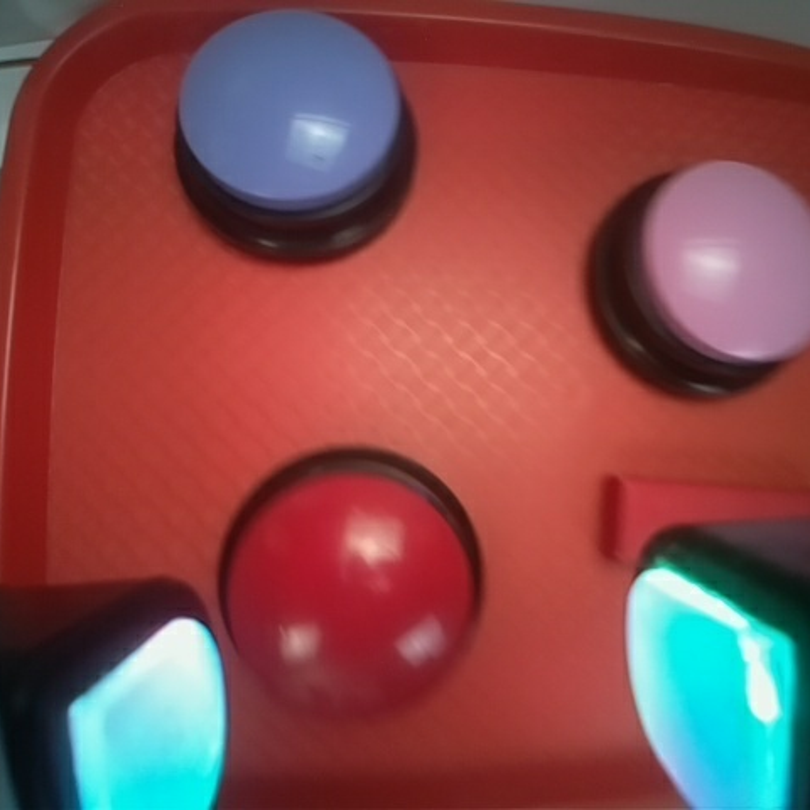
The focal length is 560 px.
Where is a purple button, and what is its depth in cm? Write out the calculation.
Position in the image: (289, 97)
Edges: (179, 112), (400, 112)
Size in pixels = 400 - 179 = 221 px
Physical size ≈ 7.3 cm
Distance from the camera = focal length × physical size / size in pixels = 560 × 7.3 / 221 = 18.5 cm
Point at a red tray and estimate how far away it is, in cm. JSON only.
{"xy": [166, 367], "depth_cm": 19.5}
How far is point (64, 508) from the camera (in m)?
0.186
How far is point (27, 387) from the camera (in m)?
0.183
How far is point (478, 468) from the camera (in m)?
0.201
